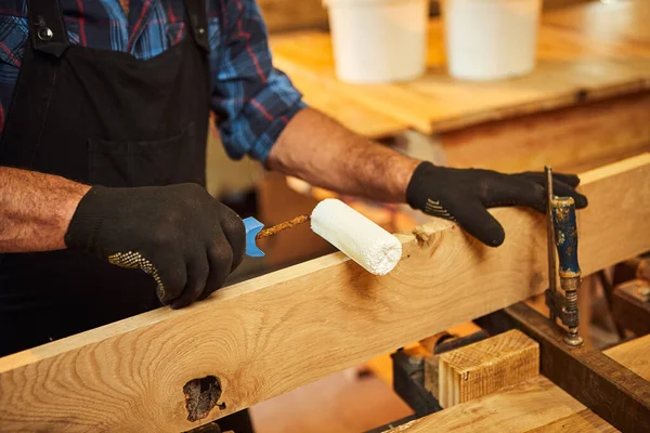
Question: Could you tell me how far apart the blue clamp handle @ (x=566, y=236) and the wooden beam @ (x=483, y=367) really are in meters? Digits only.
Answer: 0.18

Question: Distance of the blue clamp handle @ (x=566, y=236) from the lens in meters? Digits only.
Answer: 1.36

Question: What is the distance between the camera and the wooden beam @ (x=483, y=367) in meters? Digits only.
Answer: 1.38

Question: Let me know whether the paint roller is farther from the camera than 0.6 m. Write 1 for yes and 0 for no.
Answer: 1

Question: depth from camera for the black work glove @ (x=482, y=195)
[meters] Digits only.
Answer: 1.44

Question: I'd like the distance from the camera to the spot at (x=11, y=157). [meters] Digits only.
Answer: 1.49

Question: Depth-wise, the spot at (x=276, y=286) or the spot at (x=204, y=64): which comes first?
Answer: spot at (x=276, y=286)

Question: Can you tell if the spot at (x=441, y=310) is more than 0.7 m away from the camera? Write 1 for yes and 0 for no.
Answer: 1

